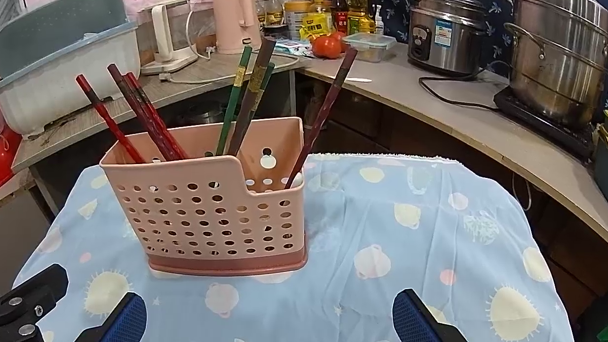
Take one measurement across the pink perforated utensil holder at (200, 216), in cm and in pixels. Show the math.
Actual span ~ 15.8 cm
Edges: (199, 125), (213, 275)
Span in the image = sqrt((213 - 199)**2 + (275 - 125)**2) = 151 px
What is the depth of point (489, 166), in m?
0.482
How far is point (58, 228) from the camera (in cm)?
38.7
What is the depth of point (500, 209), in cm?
32.4
